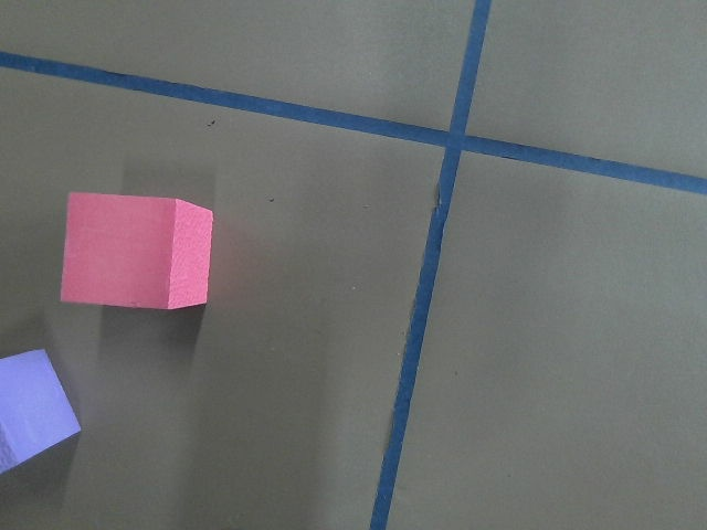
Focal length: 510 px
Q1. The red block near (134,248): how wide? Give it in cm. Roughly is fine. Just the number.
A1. 8

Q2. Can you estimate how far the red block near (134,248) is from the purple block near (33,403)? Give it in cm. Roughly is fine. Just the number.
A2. 13

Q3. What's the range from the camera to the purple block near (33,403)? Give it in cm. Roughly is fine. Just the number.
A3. 31

